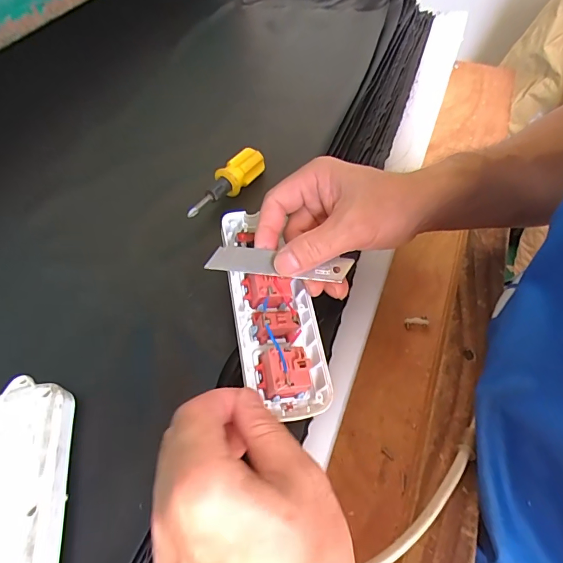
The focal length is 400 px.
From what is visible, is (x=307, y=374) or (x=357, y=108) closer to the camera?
(x=307, y=374)

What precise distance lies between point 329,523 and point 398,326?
9.13 inches

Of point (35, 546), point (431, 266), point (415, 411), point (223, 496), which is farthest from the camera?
point (431, 266)

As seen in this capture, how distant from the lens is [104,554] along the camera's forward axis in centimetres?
21.0

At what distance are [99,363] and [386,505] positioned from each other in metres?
0.221

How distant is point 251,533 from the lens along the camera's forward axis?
147 millimetres

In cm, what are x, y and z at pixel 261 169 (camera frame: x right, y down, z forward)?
(-1.9, -10.6, 38.5)

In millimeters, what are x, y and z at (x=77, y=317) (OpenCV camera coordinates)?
(-150, 26, 298)

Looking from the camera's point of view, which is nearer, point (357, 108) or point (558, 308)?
point (558, 308)

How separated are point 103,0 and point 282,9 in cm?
27.2

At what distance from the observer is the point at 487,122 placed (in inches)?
22.96

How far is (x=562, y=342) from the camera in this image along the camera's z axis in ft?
0.700

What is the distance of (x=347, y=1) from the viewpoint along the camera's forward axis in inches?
25.61

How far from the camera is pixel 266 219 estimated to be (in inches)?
11.34

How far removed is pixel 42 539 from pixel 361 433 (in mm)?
212

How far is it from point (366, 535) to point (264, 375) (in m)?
0.127

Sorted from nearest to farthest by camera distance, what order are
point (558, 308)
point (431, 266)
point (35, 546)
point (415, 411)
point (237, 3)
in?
point (35, 546), point (558, 308), point (415, 411), point (431, 266), point (237, 3)

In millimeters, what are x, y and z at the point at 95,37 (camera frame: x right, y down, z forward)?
(-272, -358, 593)

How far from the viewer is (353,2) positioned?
0.644 m

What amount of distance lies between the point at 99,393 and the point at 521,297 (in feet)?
0.928

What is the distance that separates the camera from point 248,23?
0.628 metres

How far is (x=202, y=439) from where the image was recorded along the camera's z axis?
0.173 meters

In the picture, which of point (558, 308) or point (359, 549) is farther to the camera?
point (359, 549)
